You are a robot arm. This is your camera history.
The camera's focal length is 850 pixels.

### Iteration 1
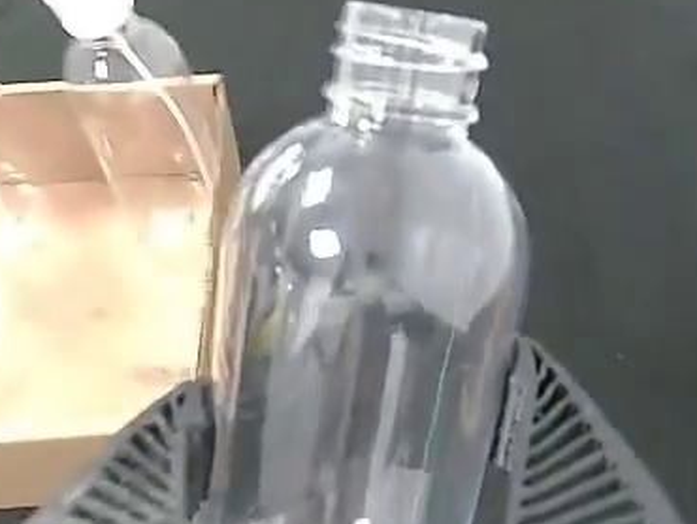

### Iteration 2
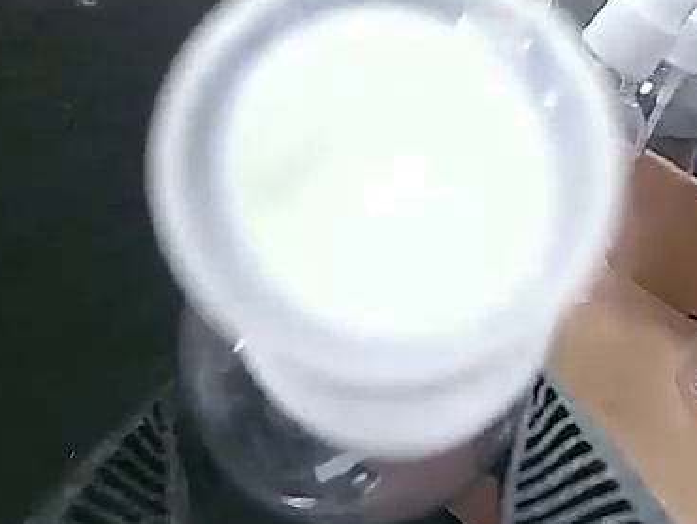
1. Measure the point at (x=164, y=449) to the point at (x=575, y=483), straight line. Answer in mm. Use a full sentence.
A string stretched from the point at (x=164, y=449) to the point at (x=575, y=483) would measure 51mm.
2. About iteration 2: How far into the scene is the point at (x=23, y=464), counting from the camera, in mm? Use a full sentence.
The distance between the lens and the point at (x=23, y=464) is 234mm.
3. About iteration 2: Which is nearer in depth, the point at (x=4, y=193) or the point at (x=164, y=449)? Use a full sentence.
Out of the point at (x=4, y=193) and the point at (x=164, y=449), closest to the camera is the point at (x=164, y=449).
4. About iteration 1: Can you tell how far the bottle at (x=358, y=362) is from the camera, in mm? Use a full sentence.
Along the camera's viewing axis, the bottle at (x=358, y=362) is 110mm out.
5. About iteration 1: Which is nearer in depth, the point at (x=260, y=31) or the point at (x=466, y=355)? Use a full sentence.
Out of the point at (x=260, y=31) and the point at (x=466, y=355), closest to the camera is the point at (x=466, y=355).
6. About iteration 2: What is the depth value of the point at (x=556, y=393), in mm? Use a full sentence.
The camera is separated from the point at (x=556, y=393) by 116mm.
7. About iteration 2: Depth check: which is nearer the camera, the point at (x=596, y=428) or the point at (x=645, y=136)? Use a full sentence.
Of the point at (x=596, y=428) and the point at (x=645, y=136), the one in front from the camera's view is the point at (x=596, y=428).
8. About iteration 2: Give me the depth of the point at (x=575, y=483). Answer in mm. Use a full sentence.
The point at (x=575, y=483) is at a depth of 100mm.
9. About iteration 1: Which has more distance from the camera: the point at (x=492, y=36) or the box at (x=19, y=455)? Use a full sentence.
Of the box at (x=19, y=455) and the point at (x=492, y=36), the one sitting further away is the point at (x=492, y=36).
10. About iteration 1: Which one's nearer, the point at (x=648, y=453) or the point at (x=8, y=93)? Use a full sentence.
Of the point at (x=648, y=453) and the point at (x=8, y=93), the camera is closer to the point at (x=648, y=453).
